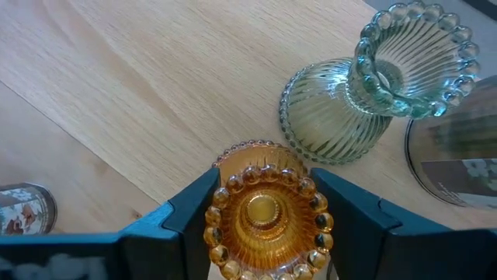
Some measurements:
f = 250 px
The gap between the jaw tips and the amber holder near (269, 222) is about 3 cm.
